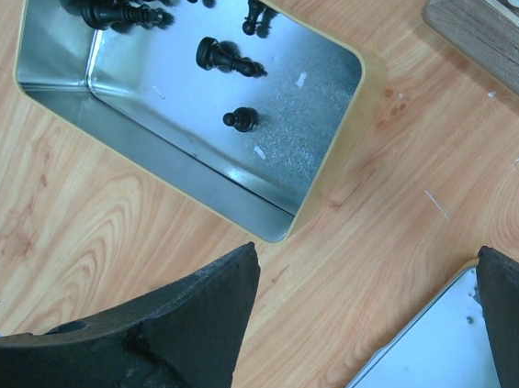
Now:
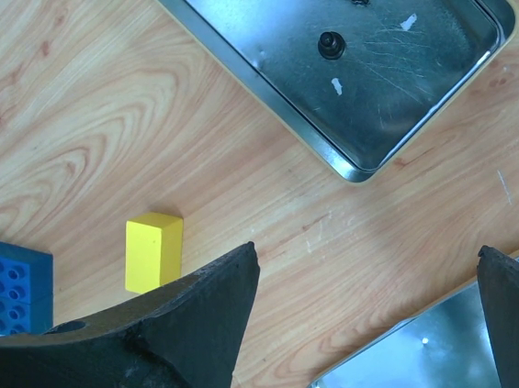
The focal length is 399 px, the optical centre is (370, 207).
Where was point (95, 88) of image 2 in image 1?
[84, 202]
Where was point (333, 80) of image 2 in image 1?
[255, 148]
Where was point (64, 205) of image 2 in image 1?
[90, 300]
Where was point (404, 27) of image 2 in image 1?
[299, 85]
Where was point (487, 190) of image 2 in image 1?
[421, 211]
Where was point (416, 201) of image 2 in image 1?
[360, 236]
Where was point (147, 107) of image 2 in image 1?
[125, 208]
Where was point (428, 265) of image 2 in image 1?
[390, 293]
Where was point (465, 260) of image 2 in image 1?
[422, 282]
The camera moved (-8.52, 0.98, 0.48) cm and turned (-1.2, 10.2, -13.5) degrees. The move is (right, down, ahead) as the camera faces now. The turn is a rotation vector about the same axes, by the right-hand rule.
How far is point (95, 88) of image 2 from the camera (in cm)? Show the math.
Match in image 1: (84, 202)
Lens distortion: small
Corrected for the turn = (84, 202) rotated by (1.2, -10.2, 13.5) degrees = (-29, 105)
Shift in x = -29 - 95 = -124 px
Pixels from centre = -29 - 370 = -399 px
Depth = (focal length * move right - pixels from centre * move ahead) / shift = (399 * (-8.52) - (-399) * 0.48) / (-124) = (-3399.48 - (-191.52)) / (-124) = -3207.96 / (-124) = 25.9 cm
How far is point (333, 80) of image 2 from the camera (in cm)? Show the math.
Match in image 1: (255, 148)
Lens distortion: small
Corrected for the turn = (255, 148) rotated by (1.2, -10.2, 13.5) degrees = (193, 99)
Shift in x = 193 - 333 = -140 px
Pixels from centre = 193 - 370 = -177 px
Depth = (focal length * move right - pixels from centre * move ahead) / shift = (399 * (-8.52) - (-177) * 0.48) / (-140) = (-3399.48 - (-84.96)) / (-140) = -3314.52 / (-140) = 23.7 cm
